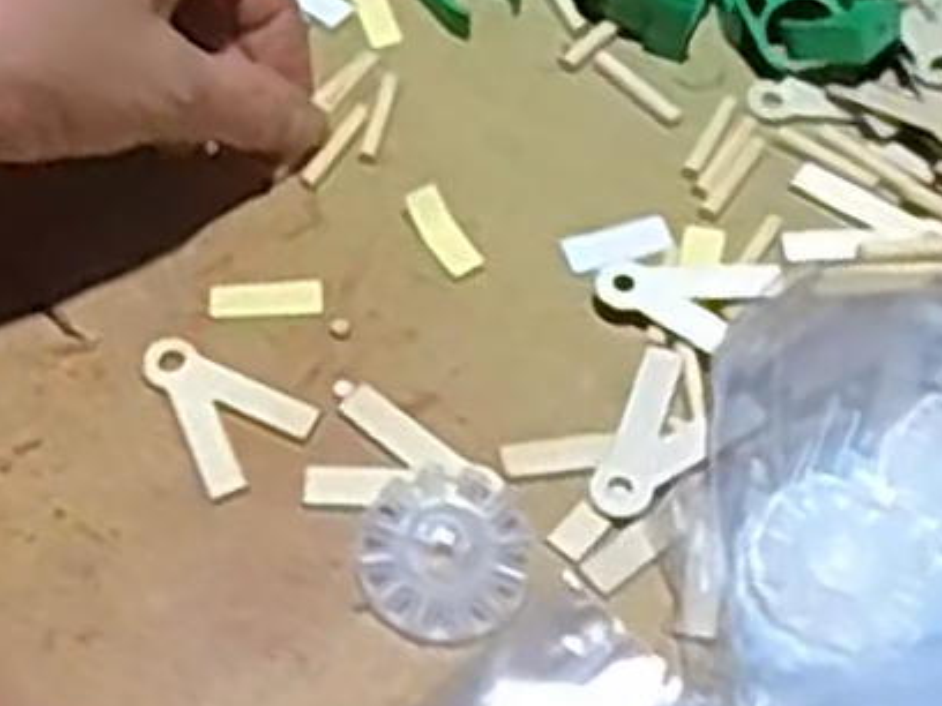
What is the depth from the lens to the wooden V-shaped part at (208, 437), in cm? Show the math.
Edges: (142, 355), (308, 439)
Real size parallel to the image plane ≈ 4.4 cm
Apparent size = sqrt((308 - 142)^2 + (439 - 355)^2) = 186 px
Focal length ≈ 1710 px
Distance = focal length * real size / apparent size = 1710 * 4.4 / 186 = 40.5 cm
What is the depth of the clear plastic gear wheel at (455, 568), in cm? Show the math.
Edges: (444, 468), (444, 647)
Real size parallel to the image plane ≈ 4.0 cm
Apparent size = 647 - 468 = 179 px
Distance = focal length * real size / apparent size = 1710 * 4.0 / 179 = 38.2 cm
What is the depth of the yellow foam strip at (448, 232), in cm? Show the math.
Edges: (413, 189), (470, 276)
Real size parallel to the image plane ≈ 2.7 cm
Apparent size = sqrt((470 - 413)^2 + (276 - 189)^2) = 104 px
Distance = focal length * real size / apparent size = 1710 * 2.7 / 104 = 44.4 cm
